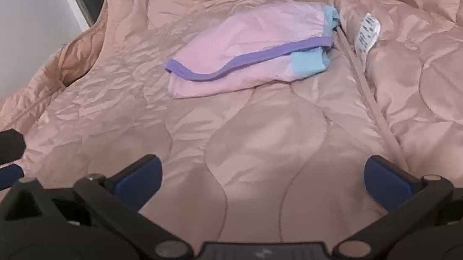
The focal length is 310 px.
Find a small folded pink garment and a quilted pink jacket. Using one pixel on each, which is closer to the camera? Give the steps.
Small folded pink garment: pixel (253, 49), depth: about 27.0 cm
Quilted pink jacket: pixel (454, 41), depth: about 21.8 cm
Comparison: 21.8 < 27.0
Answer: quilted pink jacket
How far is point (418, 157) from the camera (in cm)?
14.7
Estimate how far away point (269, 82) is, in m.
0.267
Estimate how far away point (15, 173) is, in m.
0.204
